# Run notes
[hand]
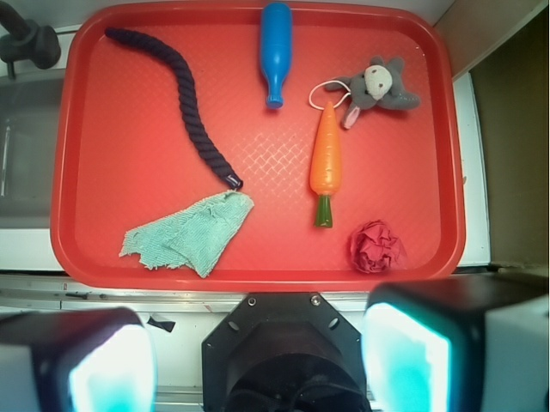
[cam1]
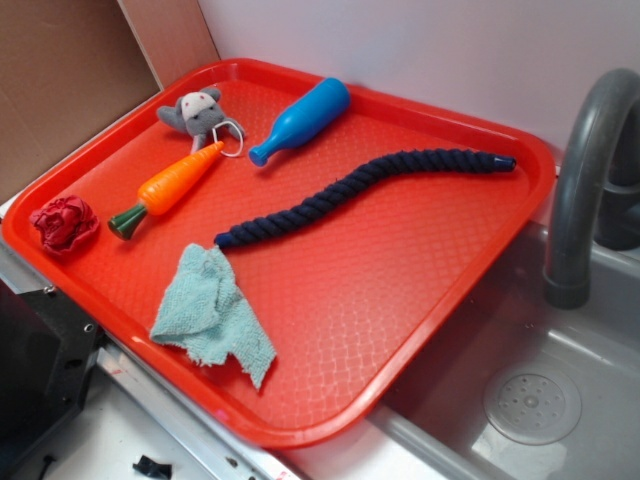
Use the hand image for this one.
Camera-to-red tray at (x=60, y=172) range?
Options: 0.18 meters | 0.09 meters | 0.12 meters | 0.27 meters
0.27 meters
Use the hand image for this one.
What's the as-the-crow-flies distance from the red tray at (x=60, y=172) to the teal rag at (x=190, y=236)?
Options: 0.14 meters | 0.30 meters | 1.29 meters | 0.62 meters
0.14 meters
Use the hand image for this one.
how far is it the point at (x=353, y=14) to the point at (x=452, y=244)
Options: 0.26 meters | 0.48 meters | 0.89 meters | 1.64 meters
0.26 meters
